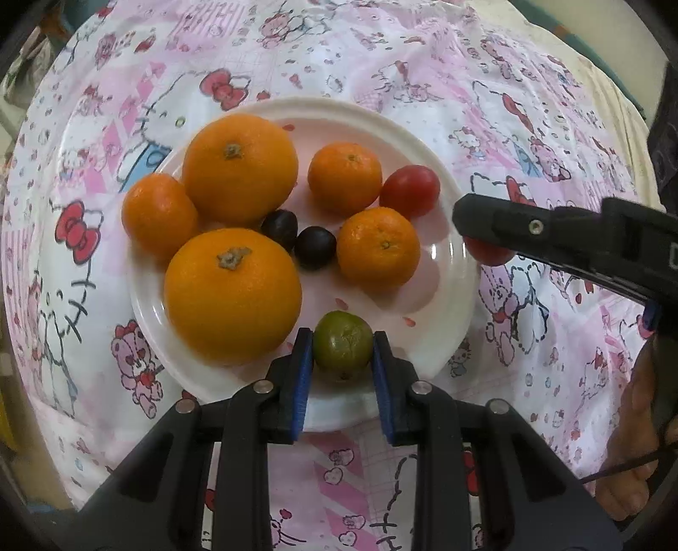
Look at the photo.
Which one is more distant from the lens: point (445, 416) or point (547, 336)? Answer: point (547, 336)
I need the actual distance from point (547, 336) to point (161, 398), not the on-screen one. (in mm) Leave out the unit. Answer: 262
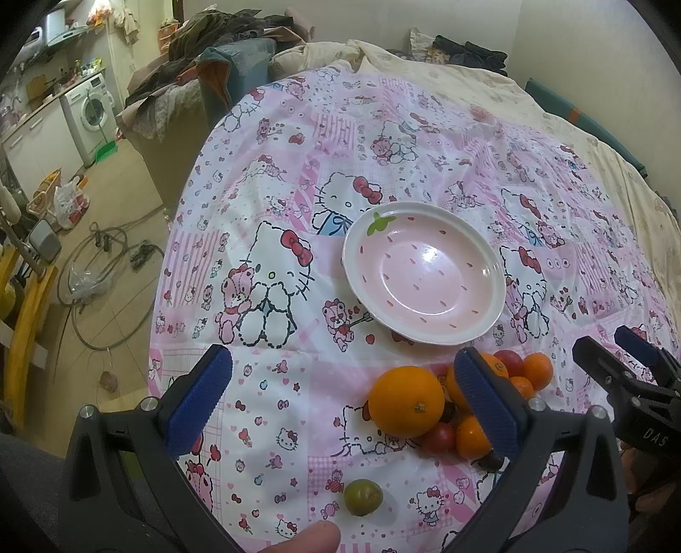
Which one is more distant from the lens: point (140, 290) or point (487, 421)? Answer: point (140, 290)
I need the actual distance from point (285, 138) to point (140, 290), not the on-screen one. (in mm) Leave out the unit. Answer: 825
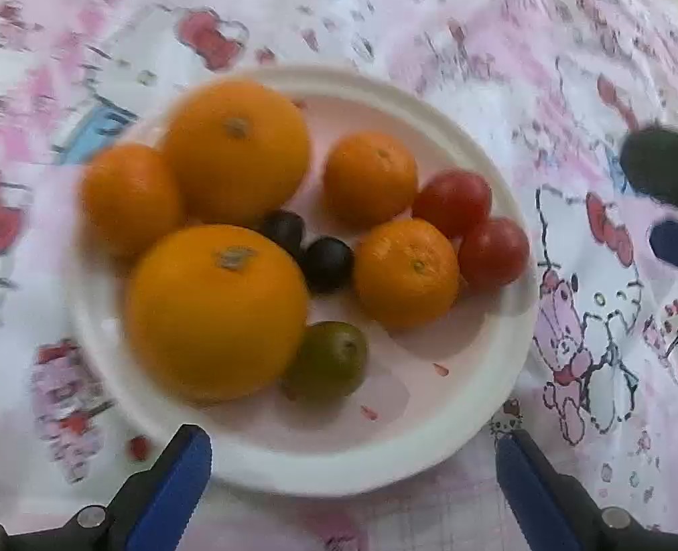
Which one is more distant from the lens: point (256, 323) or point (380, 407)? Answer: point (380, 407)
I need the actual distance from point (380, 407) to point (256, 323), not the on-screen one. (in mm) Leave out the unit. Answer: 67
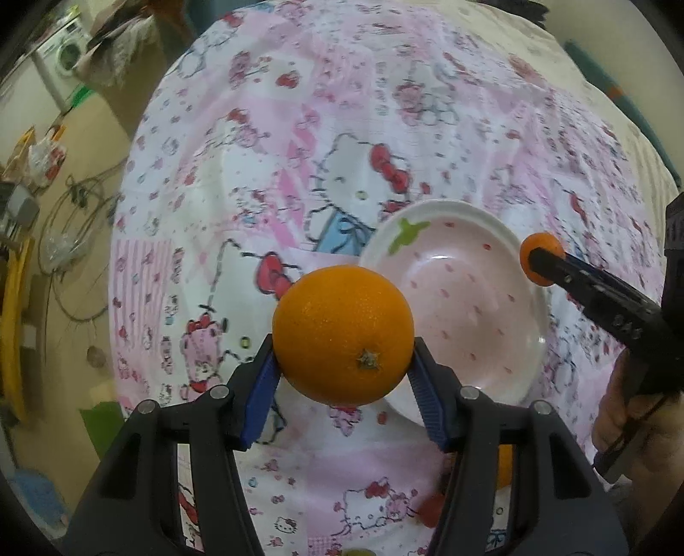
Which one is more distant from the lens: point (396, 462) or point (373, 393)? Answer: point (396, 462)
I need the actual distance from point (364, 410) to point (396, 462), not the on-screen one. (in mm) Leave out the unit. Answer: 56
